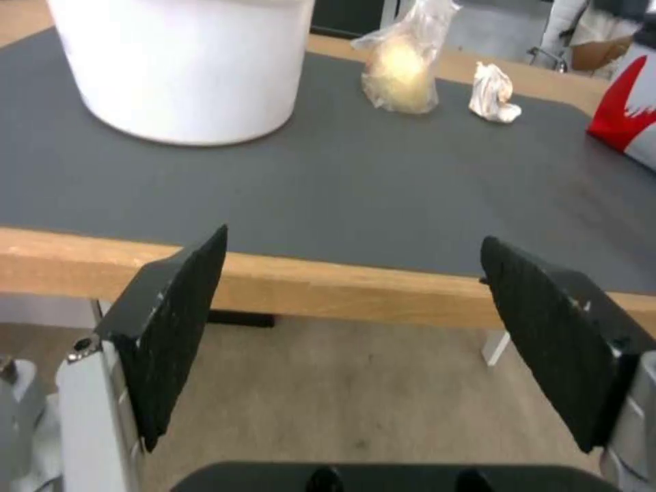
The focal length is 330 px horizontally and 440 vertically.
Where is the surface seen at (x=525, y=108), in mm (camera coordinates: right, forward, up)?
(300, 500, 159)

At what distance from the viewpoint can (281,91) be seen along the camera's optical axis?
27.6cm

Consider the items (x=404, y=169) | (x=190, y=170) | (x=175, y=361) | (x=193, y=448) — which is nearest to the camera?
(x=175, y=361)

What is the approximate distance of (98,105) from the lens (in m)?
0.243

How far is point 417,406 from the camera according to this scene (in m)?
1.061

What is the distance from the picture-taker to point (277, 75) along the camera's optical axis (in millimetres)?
261

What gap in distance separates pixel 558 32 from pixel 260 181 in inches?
105.22

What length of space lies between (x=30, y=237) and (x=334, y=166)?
198 millimetres

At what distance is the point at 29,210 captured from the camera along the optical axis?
0.607ft

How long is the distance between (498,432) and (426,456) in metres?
0.266

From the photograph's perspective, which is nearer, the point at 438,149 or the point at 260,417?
the point at 438,149

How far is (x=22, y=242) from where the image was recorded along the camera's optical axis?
0.558 ft

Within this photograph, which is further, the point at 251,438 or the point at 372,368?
the point at 372,368

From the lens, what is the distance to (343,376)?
43.27 inches

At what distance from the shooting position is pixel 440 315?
210 mm

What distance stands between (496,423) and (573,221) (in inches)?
37.50

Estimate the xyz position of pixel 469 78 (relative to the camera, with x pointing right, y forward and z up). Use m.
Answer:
(0.250, 0.583, 0.226)

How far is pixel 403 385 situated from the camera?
1.104 meters

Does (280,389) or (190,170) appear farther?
(280,389)

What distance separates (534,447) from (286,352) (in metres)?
0.811

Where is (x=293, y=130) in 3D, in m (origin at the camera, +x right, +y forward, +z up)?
(-0.031, 0.310, 0.083)

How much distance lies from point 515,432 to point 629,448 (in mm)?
1190

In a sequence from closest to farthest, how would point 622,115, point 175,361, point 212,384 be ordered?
point 175,361 → point 622,115 → point 212,384
